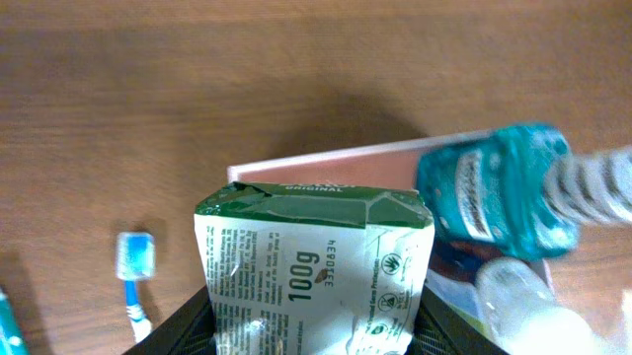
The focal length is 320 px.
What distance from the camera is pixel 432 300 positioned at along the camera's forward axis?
0.075m

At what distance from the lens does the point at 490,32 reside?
1.062 feet

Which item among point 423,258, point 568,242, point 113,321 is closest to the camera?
point 423,258

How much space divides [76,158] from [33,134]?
41mm

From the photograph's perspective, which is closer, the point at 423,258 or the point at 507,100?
the point at 423,258

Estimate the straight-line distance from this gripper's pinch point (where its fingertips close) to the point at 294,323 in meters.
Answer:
0.020

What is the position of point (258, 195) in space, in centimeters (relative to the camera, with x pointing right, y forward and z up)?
(-1.5, 8.0, -0.4)

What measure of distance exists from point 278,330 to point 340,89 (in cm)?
25.7

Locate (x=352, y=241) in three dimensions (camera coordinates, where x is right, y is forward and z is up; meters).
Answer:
(0.008, 0.070, -0.014)

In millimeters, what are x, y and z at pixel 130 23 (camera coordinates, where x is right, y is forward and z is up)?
(-167, 285, 140)

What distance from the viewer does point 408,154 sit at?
29.9cm

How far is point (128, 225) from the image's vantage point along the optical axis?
26.9 centimetres

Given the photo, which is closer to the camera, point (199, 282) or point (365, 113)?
point (199, 282)

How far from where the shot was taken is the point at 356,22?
1.016ft

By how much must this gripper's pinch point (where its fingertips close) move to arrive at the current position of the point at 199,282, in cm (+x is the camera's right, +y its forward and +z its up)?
(-9.8, 17.6, -5.5)

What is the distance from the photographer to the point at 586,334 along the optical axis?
16.3cm

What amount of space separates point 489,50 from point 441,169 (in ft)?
0.525

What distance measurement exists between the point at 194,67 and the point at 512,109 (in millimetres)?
309

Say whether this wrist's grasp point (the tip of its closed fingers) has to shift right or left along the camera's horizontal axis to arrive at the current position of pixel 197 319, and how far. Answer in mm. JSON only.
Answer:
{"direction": "left", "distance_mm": 25}

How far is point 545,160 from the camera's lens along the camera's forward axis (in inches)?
6.38

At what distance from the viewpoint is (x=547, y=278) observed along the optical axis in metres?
0.211

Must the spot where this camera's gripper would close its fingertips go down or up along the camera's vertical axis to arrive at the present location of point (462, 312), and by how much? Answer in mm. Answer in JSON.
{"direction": "down", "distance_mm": 59}

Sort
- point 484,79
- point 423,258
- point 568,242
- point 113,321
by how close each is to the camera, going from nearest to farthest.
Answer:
1. point 423,258
2. point 568,242
3. point 113,321
4. point 484,79

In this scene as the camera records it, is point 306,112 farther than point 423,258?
Yes

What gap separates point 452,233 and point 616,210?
128 mm

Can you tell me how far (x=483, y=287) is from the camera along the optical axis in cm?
20.0

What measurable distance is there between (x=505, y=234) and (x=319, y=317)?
0.502 ft
